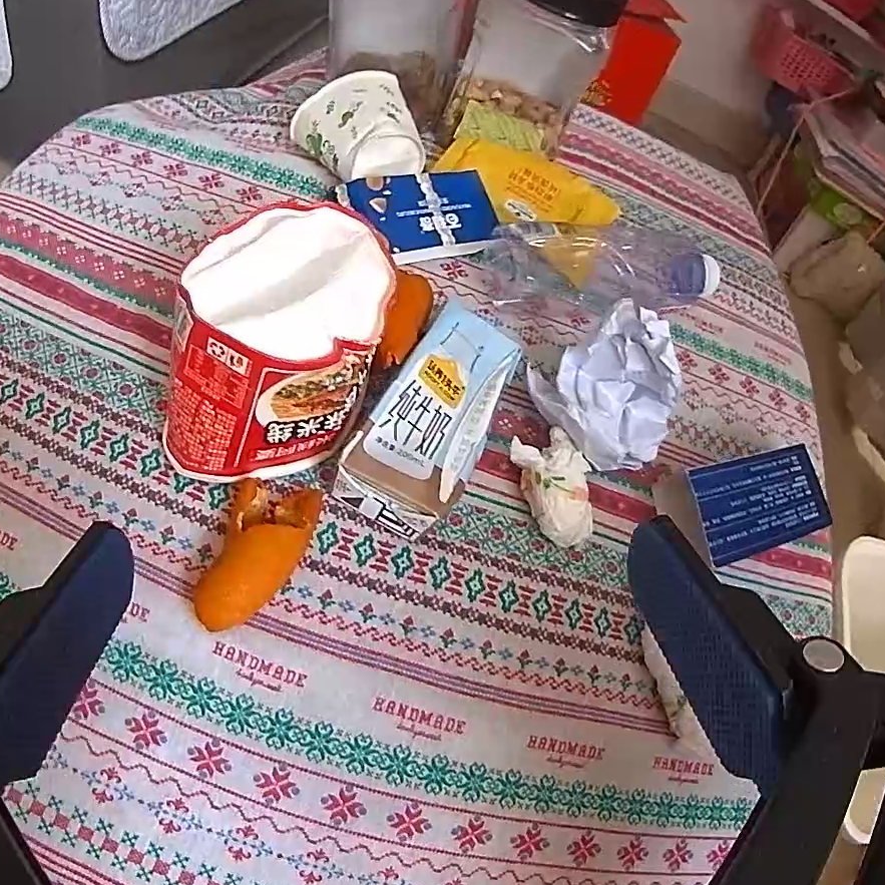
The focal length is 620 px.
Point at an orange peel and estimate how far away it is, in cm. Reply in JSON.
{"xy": [259, 556], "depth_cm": 23.8}
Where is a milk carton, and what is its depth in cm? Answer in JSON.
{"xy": [434, 416], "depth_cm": 29.3}
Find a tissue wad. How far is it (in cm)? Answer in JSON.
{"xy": [559, 486], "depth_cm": 28.1}
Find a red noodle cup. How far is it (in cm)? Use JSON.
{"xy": [274, 346], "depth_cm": 22.0}
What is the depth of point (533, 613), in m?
0.265
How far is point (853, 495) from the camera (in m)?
0.674
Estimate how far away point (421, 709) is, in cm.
23.0
